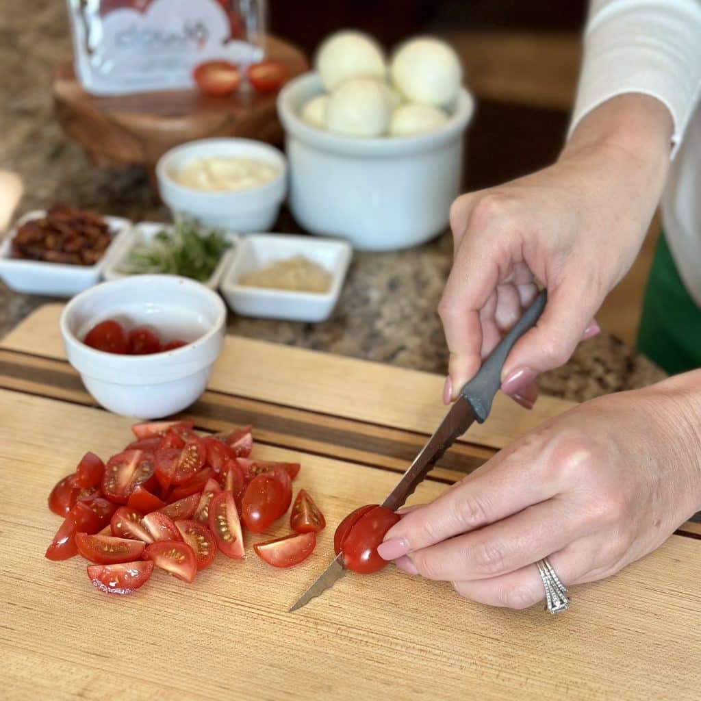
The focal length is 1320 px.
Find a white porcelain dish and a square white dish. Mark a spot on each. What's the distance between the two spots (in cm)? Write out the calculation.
White porcelain dish: at (372, 175), depth ≈ 86.3 cm
Square white dish: at (148, 237), depth ≈ 87.2 cm
Gap across the image ≈ 15.3 cm
Depth gap = 87.2 - 86.3 = 0.9 cm
Total distance = √(gap across the image² + depth gap²) = √(15.3² + 0.9²) = 15.3 cm
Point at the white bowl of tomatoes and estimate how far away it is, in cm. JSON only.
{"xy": [144, 342], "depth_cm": 73.7}
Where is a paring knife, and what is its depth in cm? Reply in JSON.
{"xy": [443, 432], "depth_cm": 68.1}
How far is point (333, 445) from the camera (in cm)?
73.0
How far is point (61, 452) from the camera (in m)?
0.720
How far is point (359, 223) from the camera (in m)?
0.892
